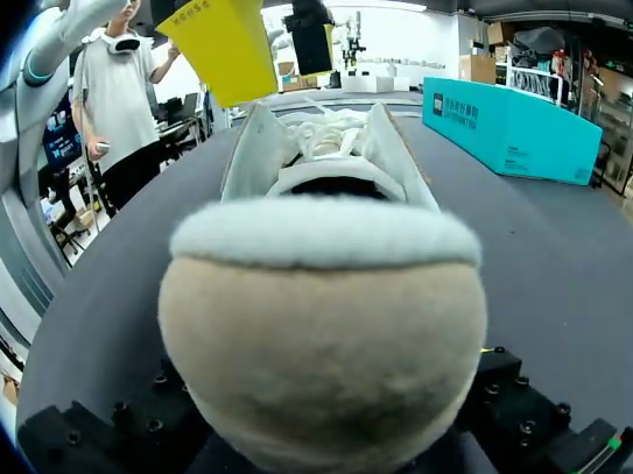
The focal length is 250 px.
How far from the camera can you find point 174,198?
0.340m

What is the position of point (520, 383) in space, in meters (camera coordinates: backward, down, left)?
(-0.045, 0.045, -0.061)

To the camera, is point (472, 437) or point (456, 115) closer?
point (472, 437)

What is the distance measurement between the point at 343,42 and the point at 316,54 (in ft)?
5.637

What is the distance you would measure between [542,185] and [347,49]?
1565 mm

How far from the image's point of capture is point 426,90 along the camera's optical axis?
0.506 meters

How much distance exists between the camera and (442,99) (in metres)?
0.432

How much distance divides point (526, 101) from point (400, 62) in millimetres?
3826

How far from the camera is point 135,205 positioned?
36.1 centimetres

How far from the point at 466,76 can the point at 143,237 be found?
114.52 inches

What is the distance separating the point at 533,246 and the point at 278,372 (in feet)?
0.815

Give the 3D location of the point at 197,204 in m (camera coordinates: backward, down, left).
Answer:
(-0.307, -0.046, 0.164)

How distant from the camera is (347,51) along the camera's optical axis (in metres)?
1.320

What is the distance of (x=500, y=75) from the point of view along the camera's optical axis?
2.540m

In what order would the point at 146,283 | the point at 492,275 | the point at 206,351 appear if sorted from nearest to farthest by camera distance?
the point at 206,351
the point at 492,275
the point at 146,283

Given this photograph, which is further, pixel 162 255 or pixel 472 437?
pixel 162 255

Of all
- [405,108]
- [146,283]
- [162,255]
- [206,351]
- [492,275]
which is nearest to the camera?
[206,351]

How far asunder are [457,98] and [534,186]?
23.1 centimetres

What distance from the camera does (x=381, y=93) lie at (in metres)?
1.552

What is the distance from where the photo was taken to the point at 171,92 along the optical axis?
9.551 feet

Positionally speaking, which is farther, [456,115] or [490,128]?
[456,115]

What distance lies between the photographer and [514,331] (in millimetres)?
110

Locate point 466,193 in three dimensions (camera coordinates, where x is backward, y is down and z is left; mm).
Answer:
(-251, -54, -179)
